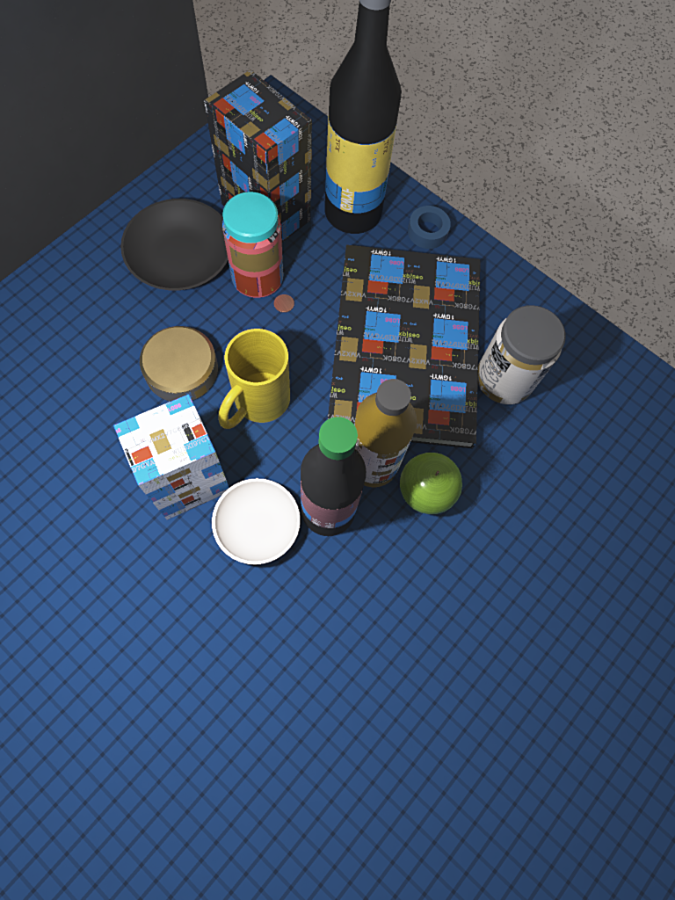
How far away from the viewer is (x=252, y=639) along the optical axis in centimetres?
67.8

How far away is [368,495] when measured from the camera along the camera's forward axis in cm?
73.7

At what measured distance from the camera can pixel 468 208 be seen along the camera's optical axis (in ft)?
6.44

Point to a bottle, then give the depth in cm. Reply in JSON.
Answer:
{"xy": [332, 479], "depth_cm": 56.2}

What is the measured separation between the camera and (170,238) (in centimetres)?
83.5

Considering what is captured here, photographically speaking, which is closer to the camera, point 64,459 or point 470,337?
point 64,459

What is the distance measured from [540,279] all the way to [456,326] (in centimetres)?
14.5

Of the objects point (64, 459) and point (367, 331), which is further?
point (367, 331)

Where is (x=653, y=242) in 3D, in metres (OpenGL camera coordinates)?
(0.938, 0.617, -1.953)

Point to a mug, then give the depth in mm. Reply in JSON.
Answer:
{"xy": [256, 365], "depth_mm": 757}

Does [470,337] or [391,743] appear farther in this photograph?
[470,337]

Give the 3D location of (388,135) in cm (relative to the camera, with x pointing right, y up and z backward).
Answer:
(5.6, 34.3, -71.9)

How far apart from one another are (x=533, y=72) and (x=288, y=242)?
70.21 inches

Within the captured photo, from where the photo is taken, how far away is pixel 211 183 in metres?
0.87

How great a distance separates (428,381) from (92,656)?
18.46 inches

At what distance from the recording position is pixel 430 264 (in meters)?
0.82

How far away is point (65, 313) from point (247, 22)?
186.5cm

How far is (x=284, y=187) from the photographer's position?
759 millimetres

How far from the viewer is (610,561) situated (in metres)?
0.72
